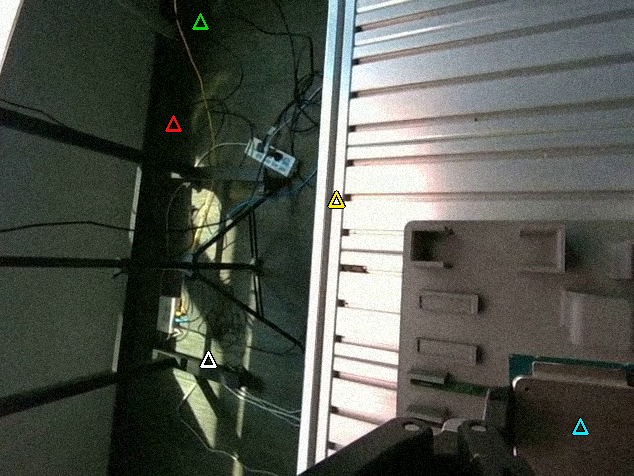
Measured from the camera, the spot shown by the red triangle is 1380 mm away.
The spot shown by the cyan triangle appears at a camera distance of 135 mm.
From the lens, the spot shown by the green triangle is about 1358 mm away.
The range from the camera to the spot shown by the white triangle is 1245 mm.
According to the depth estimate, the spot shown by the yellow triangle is 383 mm from the camera.
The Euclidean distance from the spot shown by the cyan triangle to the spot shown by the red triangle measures 1465 mm.
